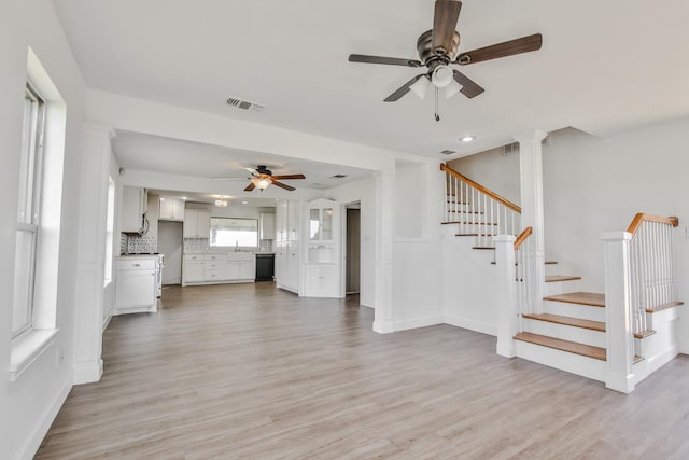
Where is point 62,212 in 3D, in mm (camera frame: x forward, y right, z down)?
(2328, -1971, -121)

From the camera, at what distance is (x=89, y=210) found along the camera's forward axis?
285 centimetres

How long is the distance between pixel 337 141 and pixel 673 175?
12.6 feet

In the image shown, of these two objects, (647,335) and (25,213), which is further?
(647,335)

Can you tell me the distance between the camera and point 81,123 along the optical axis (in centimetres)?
275

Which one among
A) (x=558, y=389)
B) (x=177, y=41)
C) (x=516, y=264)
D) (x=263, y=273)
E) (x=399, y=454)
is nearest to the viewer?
(x=399, y=454)

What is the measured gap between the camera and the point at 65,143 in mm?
2287

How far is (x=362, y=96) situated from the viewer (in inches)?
119

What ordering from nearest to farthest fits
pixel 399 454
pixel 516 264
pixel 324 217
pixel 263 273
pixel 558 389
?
pixel 399 454 < pixel 558 389 < pixel 516 264 < pixel 324 217 < pixel 263 273

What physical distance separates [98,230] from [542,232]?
4548mm

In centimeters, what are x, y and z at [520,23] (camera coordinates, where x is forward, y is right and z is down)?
(202, 107, -126)

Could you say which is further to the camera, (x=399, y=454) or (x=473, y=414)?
(x=473, y=414)

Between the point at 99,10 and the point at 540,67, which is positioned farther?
the point at 540,67

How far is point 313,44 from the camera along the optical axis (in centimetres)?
225

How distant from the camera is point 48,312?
2.23 metres

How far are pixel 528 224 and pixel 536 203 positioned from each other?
0.27 metres

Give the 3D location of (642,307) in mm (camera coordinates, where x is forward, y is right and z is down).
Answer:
(3088, 2764, 720)

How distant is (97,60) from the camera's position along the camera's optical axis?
248 cm

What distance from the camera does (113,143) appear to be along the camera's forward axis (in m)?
4.03

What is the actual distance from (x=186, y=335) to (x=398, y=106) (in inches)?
148

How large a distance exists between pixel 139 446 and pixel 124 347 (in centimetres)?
222

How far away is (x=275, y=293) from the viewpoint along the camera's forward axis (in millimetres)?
7879

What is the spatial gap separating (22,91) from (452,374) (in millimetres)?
3536
